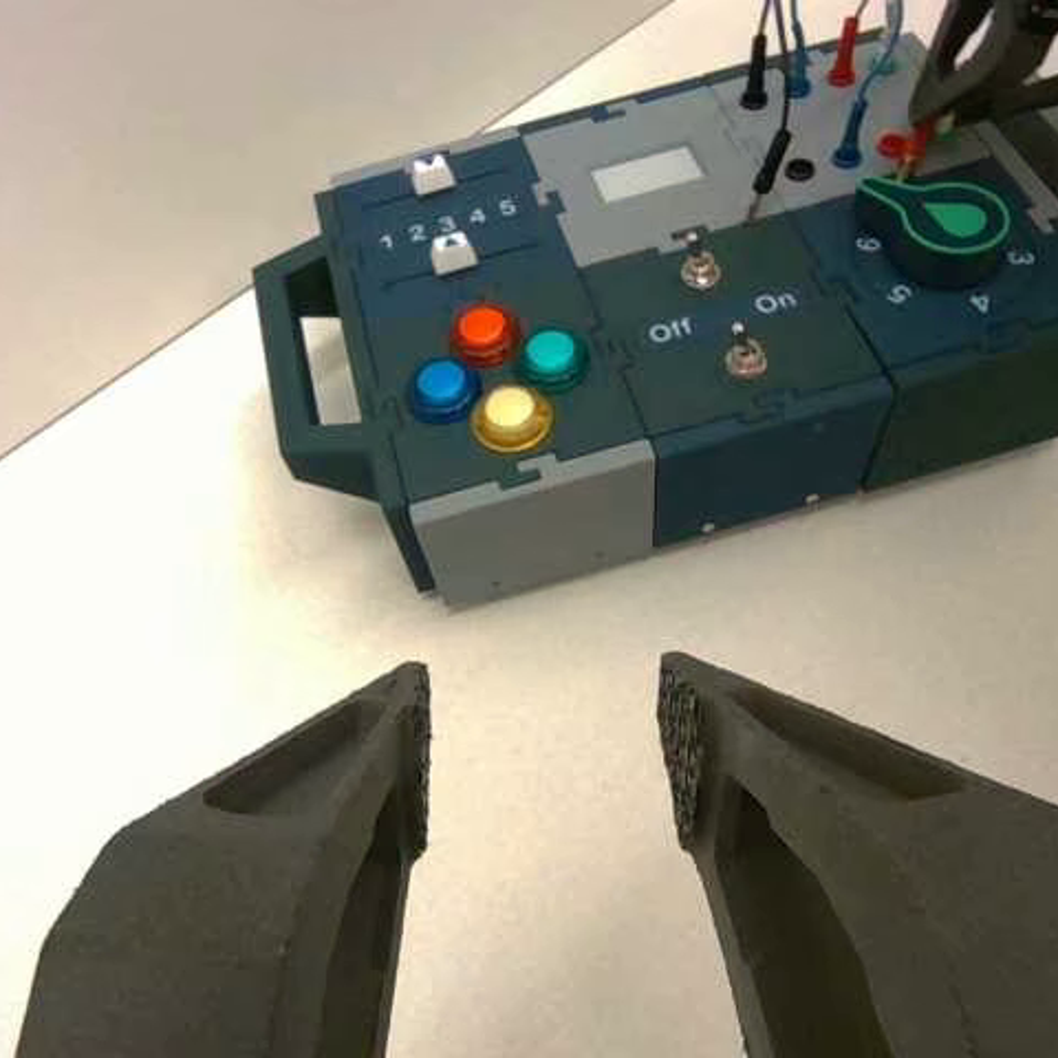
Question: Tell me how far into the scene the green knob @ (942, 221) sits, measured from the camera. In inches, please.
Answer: 15.3 in

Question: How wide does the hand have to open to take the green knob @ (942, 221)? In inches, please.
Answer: 2.1 in

